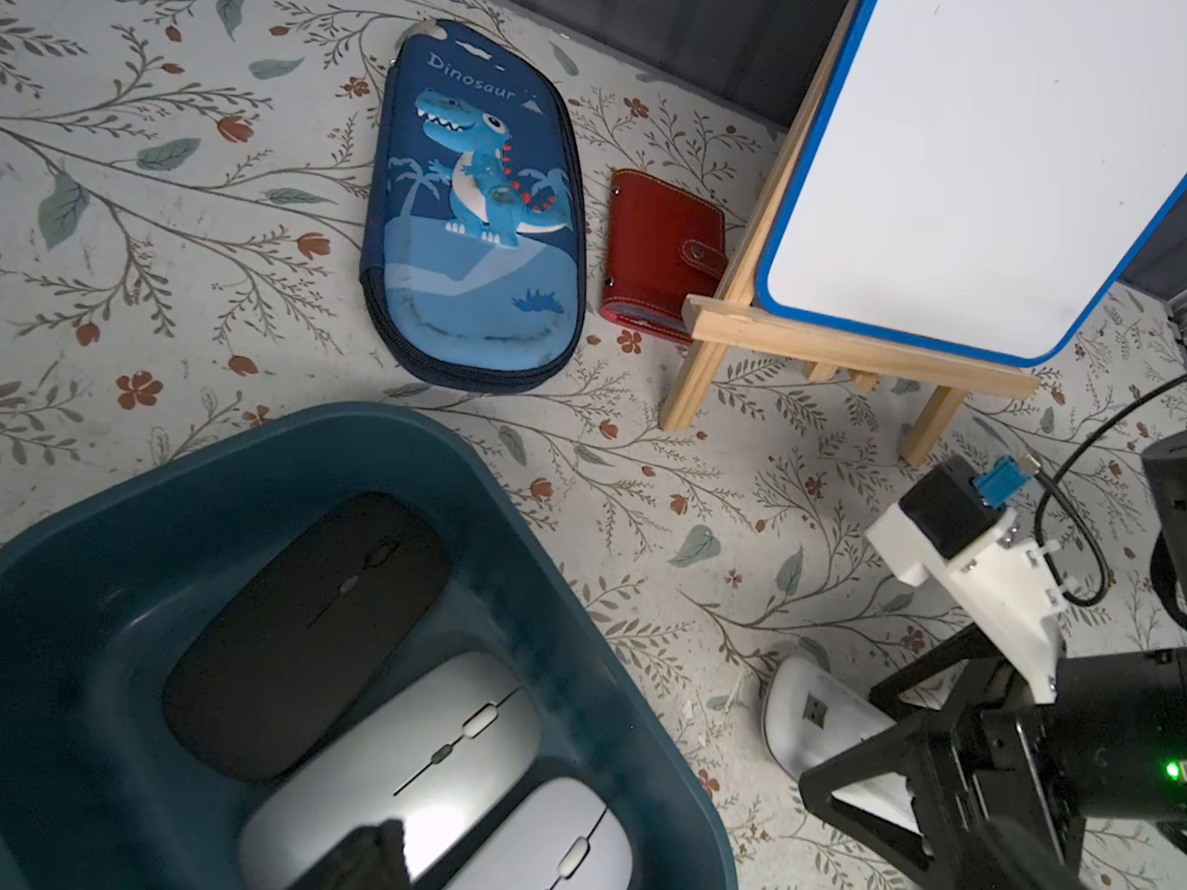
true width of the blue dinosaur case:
11 cm
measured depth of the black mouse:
23 cm
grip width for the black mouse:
6 cm
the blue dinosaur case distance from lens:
32 cm
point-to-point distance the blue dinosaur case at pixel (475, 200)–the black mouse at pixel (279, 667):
23 cm
